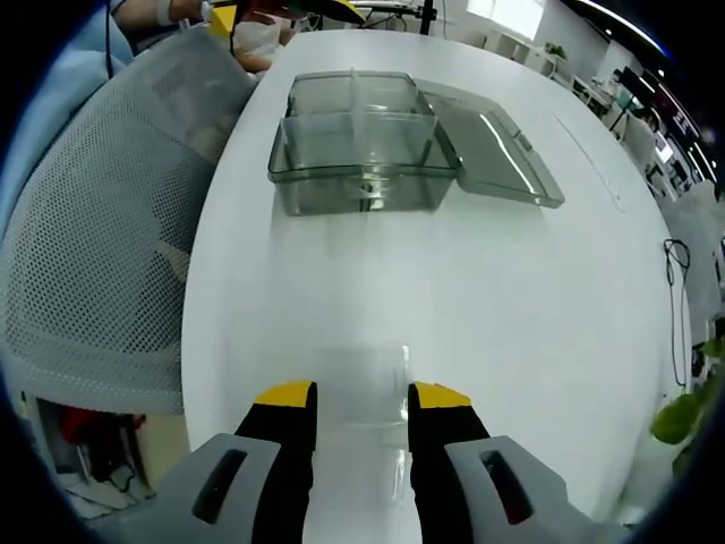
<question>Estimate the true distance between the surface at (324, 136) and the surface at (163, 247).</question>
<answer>15.8 centimeters</answer>
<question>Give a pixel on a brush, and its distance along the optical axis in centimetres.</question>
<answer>This image doesn't seem to have a brush in it.</answer>
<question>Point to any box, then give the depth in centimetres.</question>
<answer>(361, 158), 18.1 centimeters</answer>
